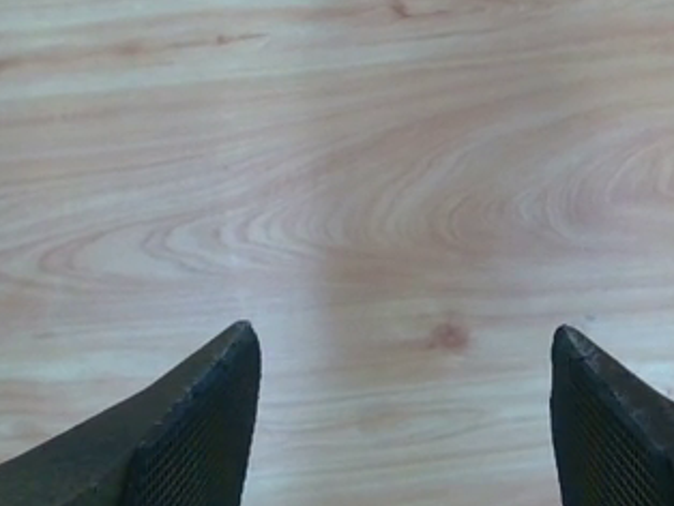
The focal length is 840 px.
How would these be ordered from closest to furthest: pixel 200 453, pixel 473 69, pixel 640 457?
pixel 640 457 < pixel 200 453 < pixel 473 69

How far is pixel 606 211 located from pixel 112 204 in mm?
210

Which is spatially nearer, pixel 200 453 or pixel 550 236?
pixel 200 453

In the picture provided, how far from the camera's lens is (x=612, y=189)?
355 mm

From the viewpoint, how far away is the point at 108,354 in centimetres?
36.0

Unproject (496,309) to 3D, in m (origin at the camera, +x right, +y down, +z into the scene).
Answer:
(0.069, 0.025, 0.358)

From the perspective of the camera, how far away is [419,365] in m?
0.36

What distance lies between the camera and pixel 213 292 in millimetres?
359

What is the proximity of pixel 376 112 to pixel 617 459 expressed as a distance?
0.887 feet

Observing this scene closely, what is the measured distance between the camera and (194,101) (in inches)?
14.00

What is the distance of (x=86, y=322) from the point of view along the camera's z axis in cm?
36.0

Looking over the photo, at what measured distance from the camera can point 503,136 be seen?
354 mm

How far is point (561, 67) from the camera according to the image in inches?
13.89

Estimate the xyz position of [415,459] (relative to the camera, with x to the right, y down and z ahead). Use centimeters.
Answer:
(3.4, 8.9, 36.1)

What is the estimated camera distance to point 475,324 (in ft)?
1.17

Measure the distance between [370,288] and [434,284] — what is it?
0.03m

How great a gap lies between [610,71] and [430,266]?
0.379ft

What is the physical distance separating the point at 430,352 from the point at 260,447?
82 mm

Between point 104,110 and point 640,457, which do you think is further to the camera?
point 104,110

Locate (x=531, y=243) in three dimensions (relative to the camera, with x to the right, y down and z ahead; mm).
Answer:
(84, -4, 356)

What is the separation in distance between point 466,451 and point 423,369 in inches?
1.58

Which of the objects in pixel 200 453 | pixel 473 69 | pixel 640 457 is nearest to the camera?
pixel 640 457
